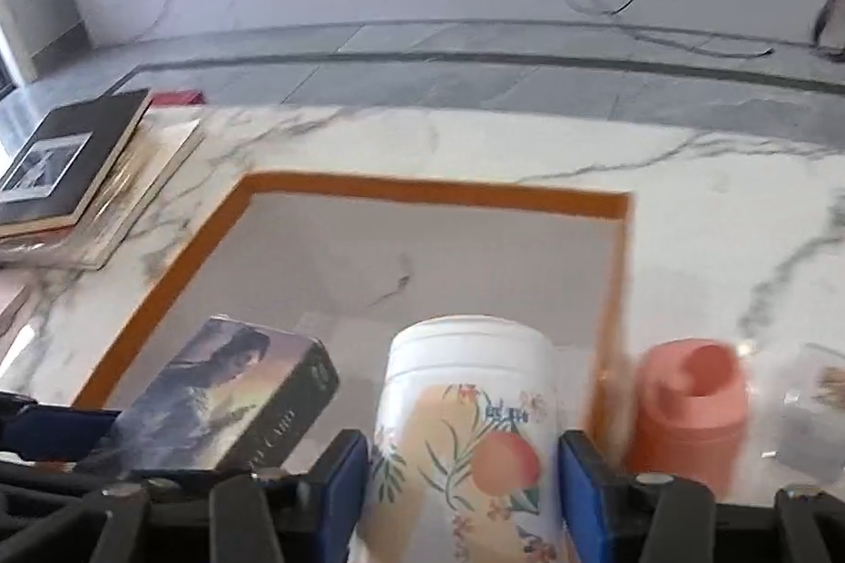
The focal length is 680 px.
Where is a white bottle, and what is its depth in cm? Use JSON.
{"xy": [465, 447], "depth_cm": 13.2}
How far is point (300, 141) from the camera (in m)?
0.62
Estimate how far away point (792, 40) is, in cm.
147.2
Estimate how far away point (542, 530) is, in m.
0.13
